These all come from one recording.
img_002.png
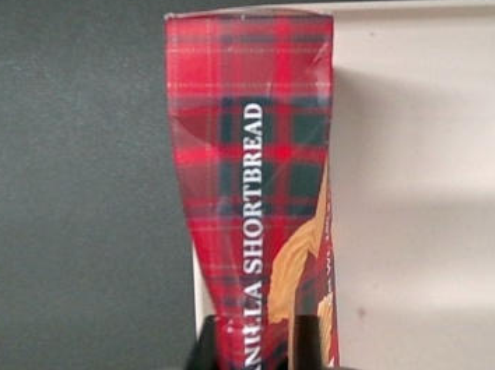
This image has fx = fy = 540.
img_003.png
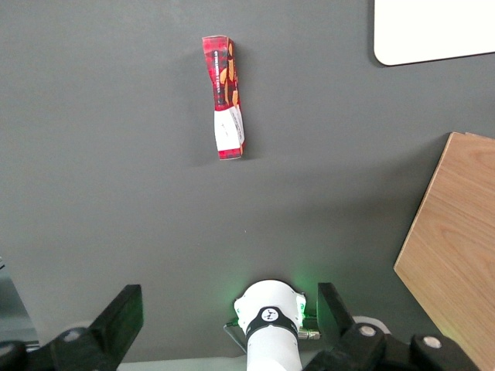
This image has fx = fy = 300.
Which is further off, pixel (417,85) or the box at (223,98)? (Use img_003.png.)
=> pixel (417,85)
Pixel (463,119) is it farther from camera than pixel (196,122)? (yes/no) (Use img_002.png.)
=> yes
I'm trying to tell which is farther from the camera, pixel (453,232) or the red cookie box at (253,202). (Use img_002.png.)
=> pixel (453,232)
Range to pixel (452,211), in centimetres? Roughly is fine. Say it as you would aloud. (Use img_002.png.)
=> twenty-two centimetres
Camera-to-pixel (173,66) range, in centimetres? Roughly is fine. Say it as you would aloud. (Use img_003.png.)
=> sixty centimetres
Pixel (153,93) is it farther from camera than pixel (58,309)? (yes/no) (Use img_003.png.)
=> no
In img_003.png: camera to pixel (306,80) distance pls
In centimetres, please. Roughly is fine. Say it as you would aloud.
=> sixty-one centimetres
